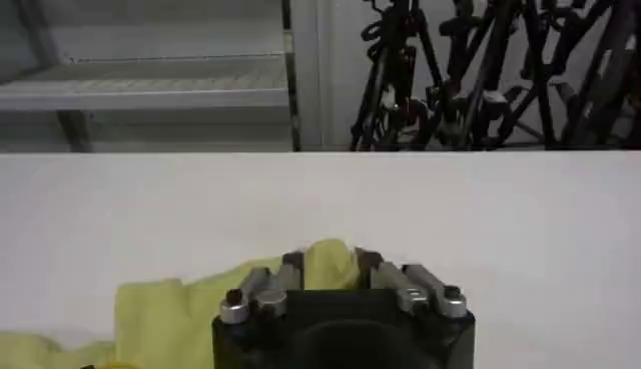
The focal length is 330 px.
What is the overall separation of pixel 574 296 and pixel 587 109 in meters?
0.826

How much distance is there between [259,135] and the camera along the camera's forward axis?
4.035ft

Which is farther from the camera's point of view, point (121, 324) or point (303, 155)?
point (303, 155)

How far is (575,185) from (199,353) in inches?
12.97

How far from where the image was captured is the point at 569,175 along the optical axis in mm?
307

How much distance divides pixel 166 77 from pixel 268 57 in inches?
12.43

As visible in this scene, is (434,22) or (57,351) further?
(434,22)

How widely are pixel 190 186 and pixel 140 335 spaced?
16.2 cm

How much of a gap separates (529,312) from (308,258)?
13.7 cm

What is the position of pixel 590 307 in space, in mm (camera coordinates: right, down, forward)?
(154, 67, 190)

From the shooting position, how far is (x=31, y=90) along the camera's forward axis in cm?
88.0

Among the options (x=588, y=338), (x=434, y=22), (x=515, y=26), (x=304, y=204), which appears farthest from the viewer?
(x=434, y=22)

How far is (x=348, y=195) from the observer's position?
0.297 meters

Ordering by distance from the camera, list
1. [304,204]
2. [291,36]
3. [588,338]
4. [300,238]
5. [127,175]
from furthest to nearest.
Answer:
[291,36] → [127,175] → [304,204] → [300,238] → [588,338]

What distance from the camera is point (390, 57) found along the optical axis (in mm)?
765

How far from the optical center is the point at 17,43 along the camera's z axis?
104.0 centimetres

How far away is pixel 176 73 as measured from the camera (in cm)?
94.7

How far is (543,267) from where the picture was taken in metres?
0.217

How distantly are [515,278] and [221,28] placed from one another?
1127mm

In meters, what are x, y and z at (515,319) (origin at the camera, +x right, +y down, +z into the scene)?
(0.108, 0.072, 0.186)

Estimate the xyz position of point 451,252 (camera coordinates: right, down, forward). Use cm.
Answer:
(8.9, 4.3, 23.2)

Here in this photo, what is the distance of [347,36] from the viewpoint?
3.850 feet

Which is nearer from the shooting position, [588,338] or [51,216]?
[588,338]
